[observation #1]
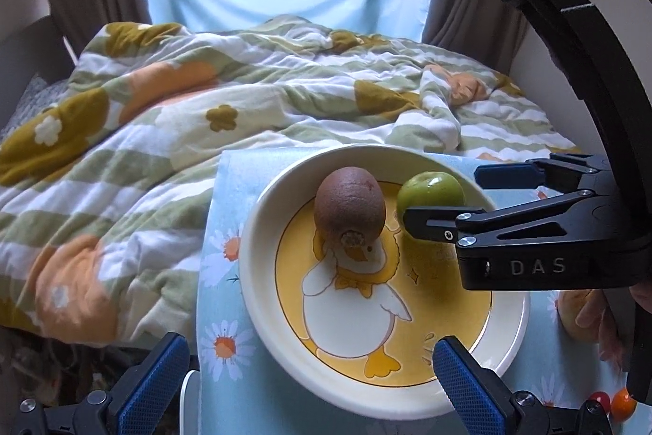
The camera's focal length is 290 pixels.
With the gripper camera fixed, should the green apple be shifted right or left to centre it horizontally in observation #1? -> left
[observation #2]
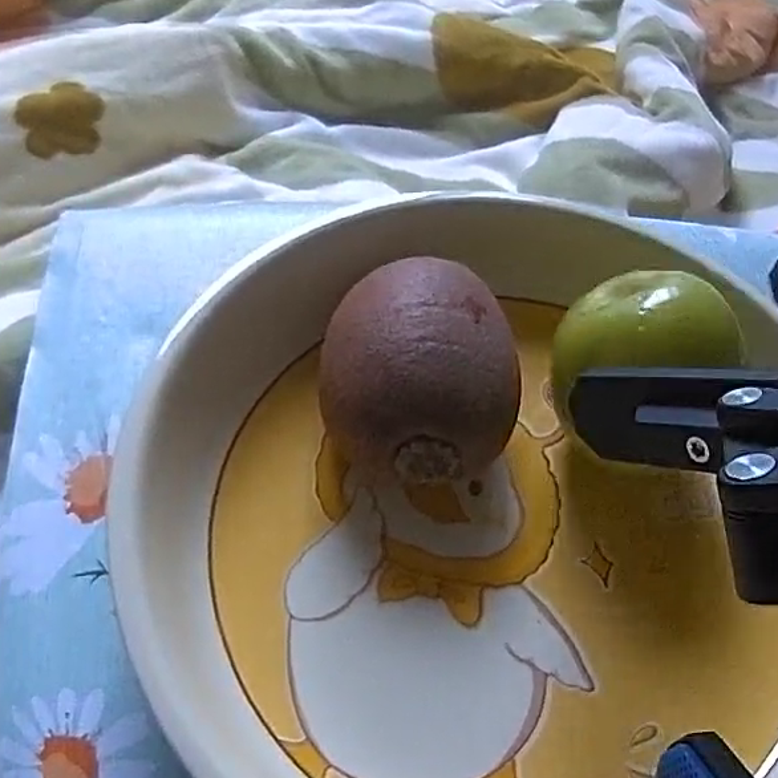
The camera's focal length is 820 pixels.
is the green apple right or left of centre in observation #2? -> right
